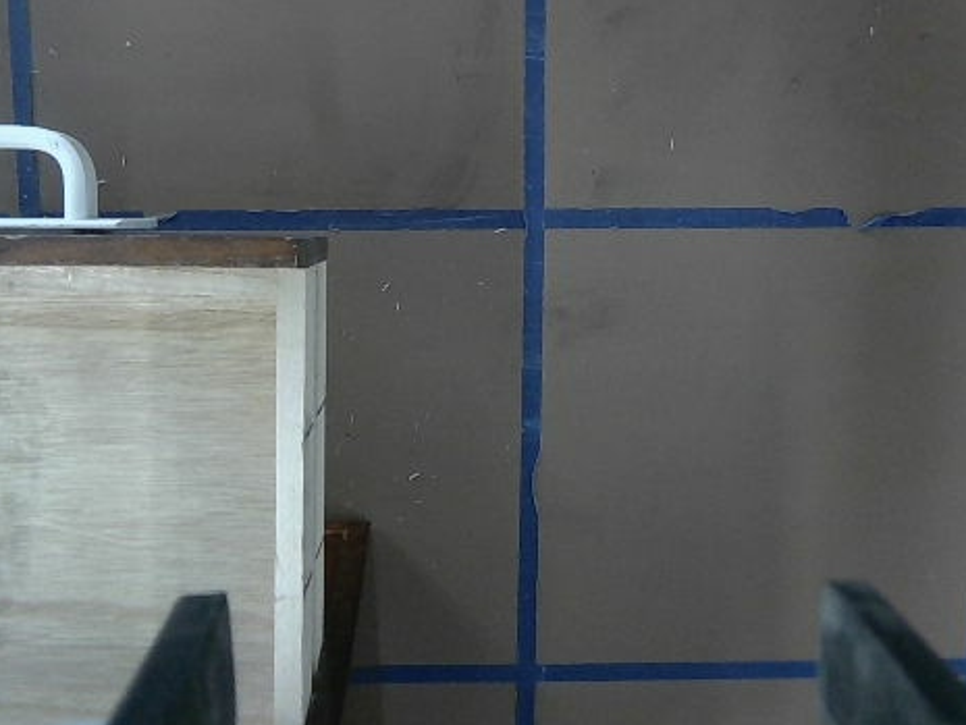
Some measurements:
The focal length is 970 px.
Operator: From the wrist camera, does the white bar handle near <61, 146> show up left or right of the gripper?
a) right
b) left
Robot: b) left
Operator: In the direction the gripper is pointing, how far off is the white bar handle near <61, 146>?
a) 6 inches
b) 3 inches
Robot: a) 6 inches
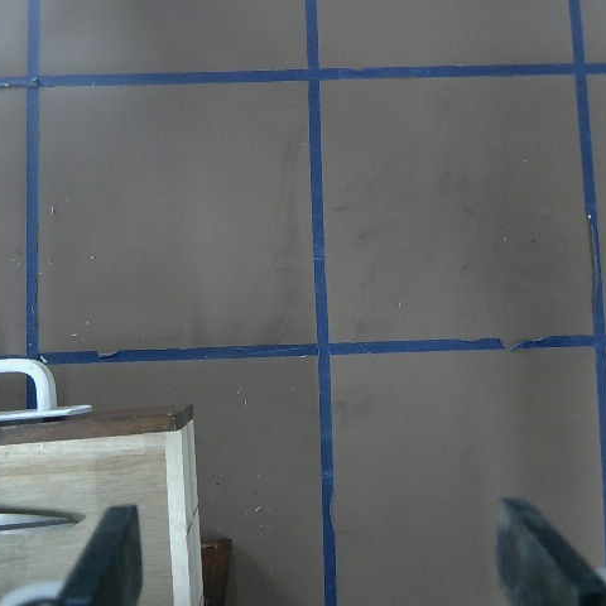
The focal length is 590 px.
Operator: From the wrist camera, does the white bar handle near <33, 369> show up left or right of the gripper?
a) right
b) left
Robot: b) left
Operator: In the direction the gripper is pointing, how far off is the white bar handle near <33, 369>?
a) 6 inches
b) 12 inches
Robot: b) 12 inches
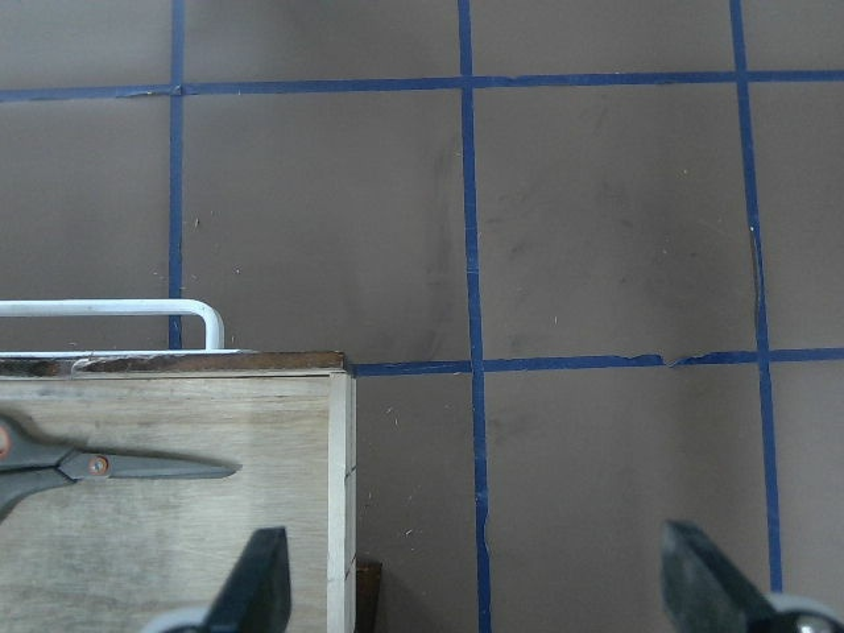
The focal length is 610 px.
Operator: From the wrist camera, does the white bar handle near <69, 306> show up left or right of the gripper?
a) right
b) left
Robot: b) left
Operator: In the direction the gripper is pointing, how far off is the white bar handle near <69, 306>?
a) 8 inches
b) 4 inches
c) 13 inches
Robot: a) 8 inches
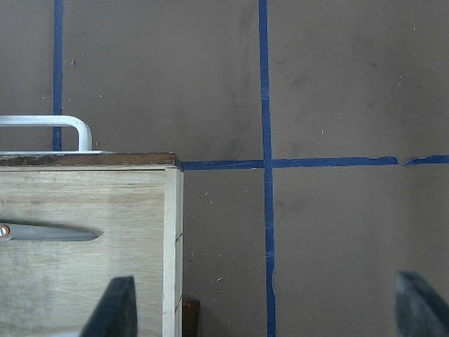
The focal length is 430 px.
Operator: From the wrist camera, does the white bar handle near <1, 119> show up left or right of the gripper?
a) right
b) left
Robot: b) left
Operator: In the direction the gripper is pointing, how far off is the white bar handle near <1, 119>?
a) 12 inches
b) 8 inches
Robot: b) 8 inches
